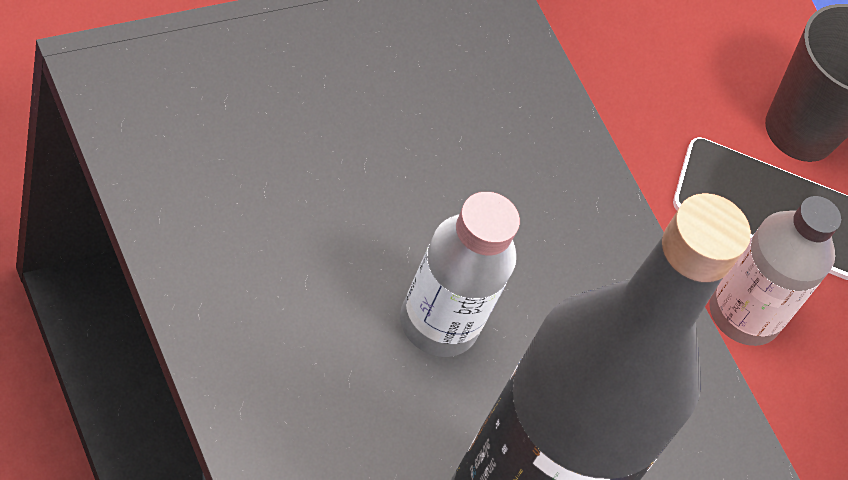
Prompt: The cup at (811, 93) or the bottle at (613, 363), which one's closer?
Response: bottle

Prompt: The point at (700, 17) or the point at (85, 95), which one's closer?
Response: point at (85, 95)

Prompt: The point at (743, 163) or the point at (155, 397), which one's closer?
Response: point at (155, 397)

Prompt: The point at (329, 267) or the point at (819, 194), which one's closer?
Response: point at (329, 267)

Prompt: Give the depth of the point at (213, 0) relative to the camera. (Unit: metres)
Response: 1.42

Prompt: Between the point at (819, 194) and the cup at (811, 93), how far is it, in metres?
Response: 0.09

